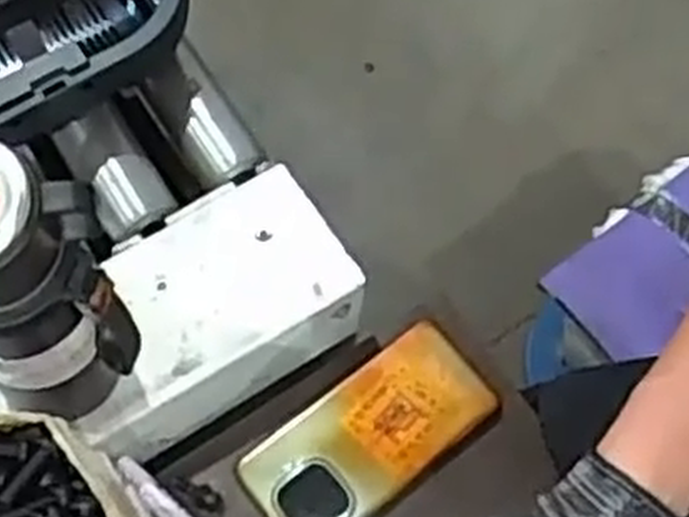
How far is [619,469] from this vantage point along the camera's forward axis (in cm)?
49.1

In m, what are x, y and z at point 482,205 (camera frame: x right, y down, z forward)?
(0.194, -0.075, 1.565)

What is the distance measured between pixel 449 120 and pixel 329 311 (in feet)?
3.075

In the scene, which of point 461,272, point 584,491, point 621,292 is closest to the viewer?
point 584,491

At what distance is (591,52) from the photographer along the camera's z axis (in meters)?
1.634

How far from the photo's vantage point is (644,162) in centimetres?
162.6

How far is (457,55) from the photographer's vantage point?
1614 millimetres

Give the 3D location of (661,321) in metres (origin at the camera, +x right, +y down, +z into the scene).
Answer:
(0.328, 0.064, 1.174)

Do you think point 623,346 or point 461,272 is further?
point 461,272

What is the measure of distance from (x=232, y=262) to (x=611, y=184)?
101.5 centimetres

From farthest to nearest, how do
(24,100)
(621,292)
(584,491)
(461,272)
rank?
(461,272)
(621,292)
(24,100)
(584,491)

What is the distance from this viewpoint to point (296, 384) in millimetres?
740

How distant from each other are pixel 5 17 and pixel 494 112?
973 millimetres

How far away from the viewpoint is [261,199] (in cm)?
71.3

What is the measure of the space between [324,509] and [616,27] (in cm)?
115.8

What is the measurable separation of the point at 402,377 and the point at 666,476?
0.259 meters

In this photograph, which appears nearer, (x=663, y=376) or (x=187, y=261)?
(x=663, y=376)

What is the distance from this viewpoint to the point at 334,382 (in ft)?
2.400

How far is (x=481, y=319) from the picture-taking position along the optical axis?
4.879ft

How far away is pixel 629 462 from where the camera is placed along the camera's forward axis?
49.1 cm

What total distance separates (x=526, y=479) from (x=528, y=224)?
2.853 feet

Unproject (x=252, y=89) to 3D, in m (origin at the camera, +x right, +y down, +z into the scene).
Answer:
(-0.135, -0.249, 1.602)

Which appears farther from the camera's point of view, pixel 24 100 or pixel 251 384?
pixel 251 384
